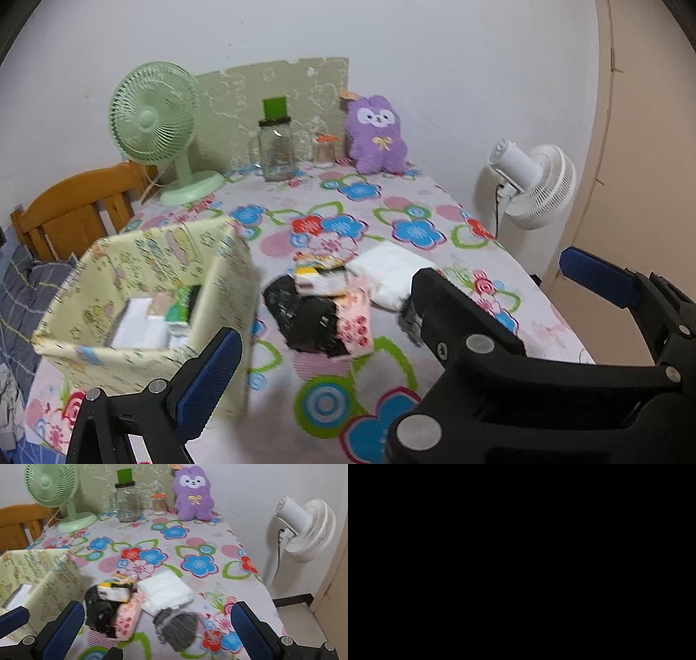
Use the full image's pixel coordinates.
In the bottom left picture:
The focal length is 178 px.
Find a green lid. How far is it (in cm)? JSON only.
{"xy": [124, 476], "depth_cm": 54.5}
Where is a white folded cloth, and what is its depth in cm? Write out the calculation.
Position in the image: (165, 591)
Opposite edges: (145, 599), (186, 584)
Size in pixels = √((186 − 145)² + (599 − 584)²) = 44 px
Real size ≈ 7.0 cm
Depth = focal length × real size / size in pixels = 178 × 7.0 / 44 = 28.3 cm
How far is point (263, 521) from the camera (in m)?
0.71
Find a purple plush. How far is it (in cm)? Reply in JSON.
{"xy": [194, 494], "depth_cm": 56.4}
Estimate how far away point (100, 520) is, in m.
0.67
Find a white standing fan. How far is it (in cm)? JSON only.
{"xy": [302, 530], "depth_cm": 51.5}
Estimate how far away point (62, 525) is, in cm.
62.1
